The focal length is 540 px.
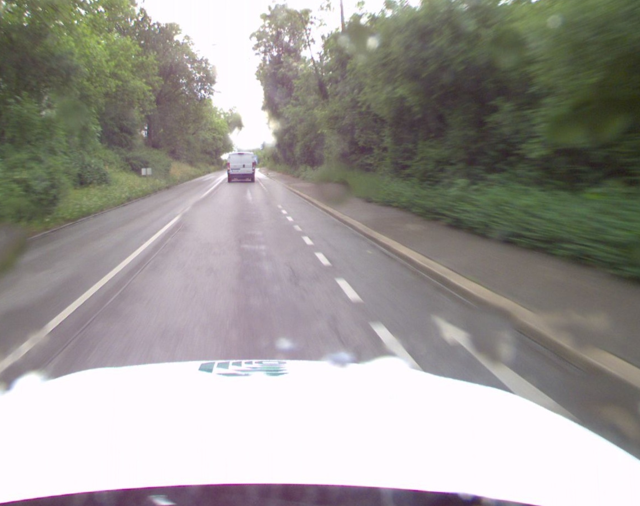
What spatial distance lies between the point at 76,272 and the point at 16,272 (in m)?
1.22

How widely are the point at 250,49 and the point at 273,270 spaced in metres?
42.3

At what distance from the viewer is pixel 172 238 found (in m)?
10.7

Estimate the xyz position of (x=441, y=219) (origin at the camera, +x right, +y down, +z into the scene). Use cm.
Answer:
(234, -74, 1141)

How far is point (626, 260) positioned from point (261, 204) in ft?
44.4

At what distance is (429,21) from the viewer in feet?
33.7

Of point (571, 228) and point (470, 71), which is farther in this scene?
point (470, 71)

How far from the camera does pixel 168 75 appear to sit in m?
45.1

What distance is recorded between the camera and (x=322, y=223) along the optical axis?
13372 millimetres

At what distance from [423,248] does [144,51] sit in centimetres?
4158

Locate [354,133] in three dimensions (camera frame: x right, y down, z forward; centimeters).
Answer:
(140, -522, 2370)

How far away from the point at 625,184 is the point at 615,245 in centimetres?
251

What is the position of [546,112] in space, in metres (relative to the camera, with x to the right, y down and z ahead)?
(3.77, -2.41, 9.62)

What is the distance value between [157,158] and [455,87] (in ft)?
94.8

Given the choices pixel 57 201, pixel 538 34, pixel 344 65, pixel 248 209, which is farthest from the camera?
pixel 344 65

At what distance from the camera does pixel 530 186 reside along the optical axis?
31.6 ft

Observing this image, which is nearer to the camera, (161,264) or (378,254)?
(161,264)

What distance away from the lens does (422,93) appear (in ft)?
40.6

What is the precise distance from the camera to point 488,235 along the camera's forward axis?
9524mm

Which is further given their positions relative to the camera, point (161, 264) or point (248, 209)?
point (248, 209)

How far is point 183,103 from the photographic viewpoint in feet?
175

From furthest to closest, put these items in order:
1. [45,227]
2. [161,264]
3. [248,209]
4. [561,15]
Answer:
[248,209], [45,227], [161,264], [561,15]

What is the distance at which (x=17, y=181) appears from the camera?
1277 centimetres
